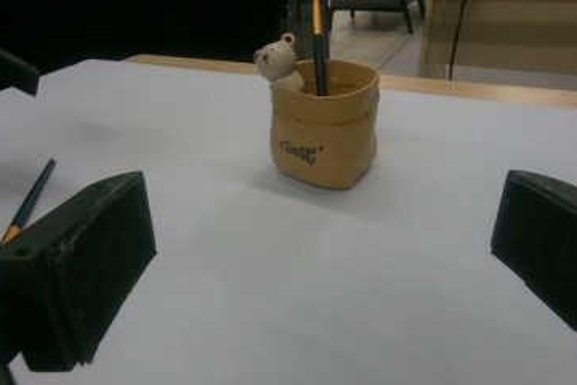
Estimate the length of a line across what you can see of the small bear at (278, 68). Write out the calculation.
Actual size ≈ 2.9 cm
Endpoints: (272, 41), (282, 85)
Size in the image = sqrt((282 - 272)^2 + (85 - 41)^2) = 45 px
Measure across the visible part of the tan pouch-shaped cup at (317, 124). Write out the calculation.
Actual size ≈ 7.5 cm
Endpoints: (271, 124), (374, 124)
Size in the image = 374 - 271 = 103 px
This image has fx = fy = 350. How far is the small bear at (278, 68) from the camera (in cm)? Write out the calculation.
Distance from the camera = focal length * actual size / size in the image = 350 * 2.9 / 45 = 22.6 cm
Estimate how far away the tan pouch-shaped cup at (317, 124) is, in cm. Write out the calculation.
Distance from the camera = focal length * actual size / size in the image = 350 * 7.5 / 103 = 25.5 cm
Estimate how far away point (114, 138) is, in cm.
37.3
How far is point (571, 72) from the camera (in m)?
1.271
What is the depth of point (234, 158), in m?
0.318
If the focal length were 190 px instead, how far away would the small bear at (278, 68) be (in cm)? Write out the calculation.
Distance from the camera = focal length * actual size / size in the image = 190 * 2.9 / 45 = 12.2 cm
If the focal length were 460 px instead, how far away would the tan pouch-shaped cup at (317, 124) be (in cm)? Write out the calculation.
Distance from the camera = focal length * actual size / size in the image = 460 * 7.5 / 103 = 33.5 cm
